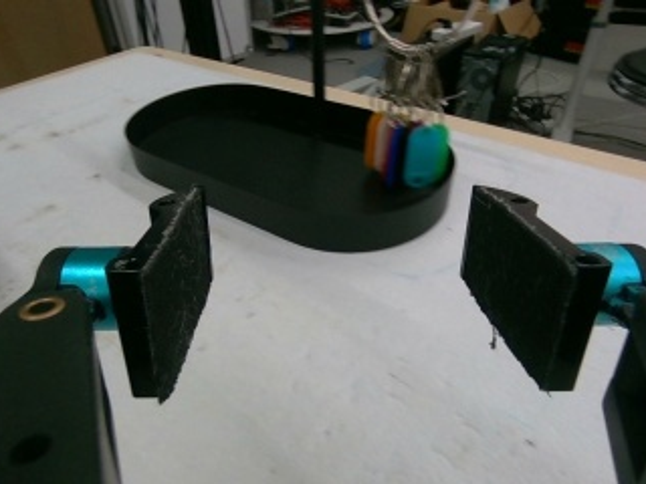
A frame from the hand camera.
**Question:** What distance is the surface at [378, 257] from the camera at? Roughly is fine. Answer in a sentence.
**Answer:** The surface at [378, 257] has a depth from the camera of 11 inches.

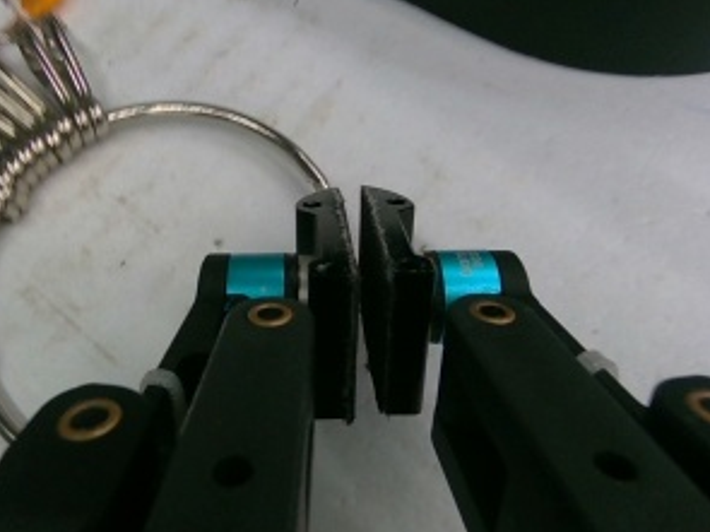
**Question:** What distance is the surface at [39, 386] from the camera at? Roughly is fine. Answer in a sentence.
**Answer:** The surface at [39, 386] has a depth from the camera of 4 inches.

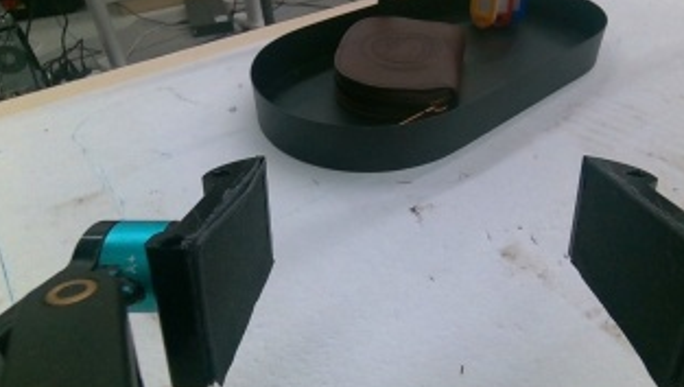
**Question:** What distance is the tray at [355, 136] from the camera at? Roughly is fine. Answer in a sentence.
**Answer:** The tray at [355, 136] has a depth from the camera of 10 inches.

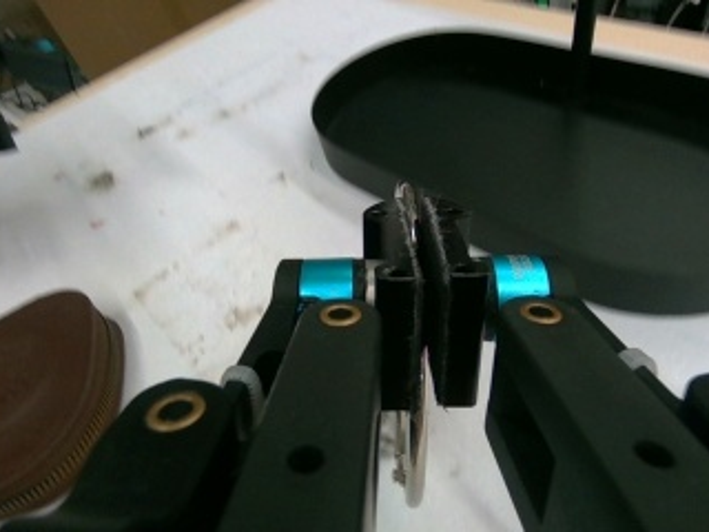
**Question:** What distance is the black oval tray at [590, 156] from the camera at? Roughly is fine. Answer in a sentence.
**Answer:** The black oval tray at [590, 156] has a depth from the camera of 11 inches.

